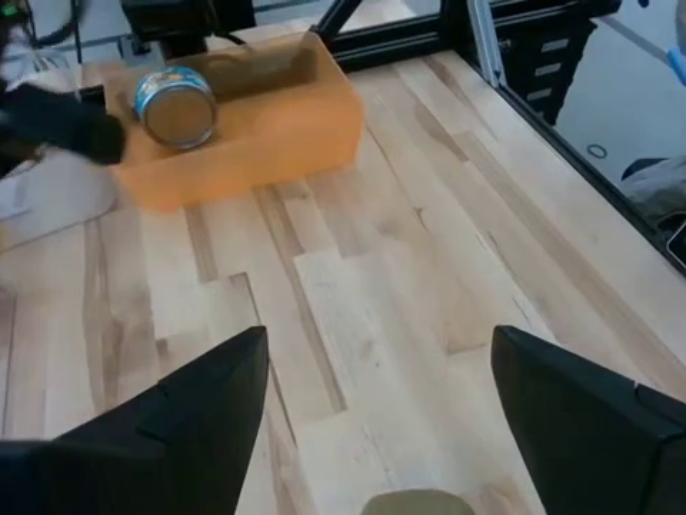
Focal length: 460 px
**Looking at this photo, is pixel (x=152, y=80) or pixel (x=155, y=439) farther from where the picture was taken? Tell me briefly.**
pixel (x=152, y=80)

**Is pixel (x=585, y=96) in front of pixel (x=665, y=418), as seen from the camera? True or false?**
false

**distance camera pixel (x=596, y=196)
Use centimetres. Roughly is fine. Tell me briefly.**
The camera is 47 centimeters from pixel (x=596, y=196).

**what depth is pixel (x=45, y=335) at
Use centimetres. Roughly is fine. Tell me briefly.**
Around 39 centimeters.

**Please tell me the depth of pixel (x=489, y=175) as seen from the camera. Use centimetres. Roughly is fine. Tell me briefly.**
That's 50 centimeters.

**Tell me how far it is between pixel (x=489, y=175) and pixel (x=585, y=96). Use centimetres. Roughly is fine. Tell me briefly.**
It's about 194 centimeters.

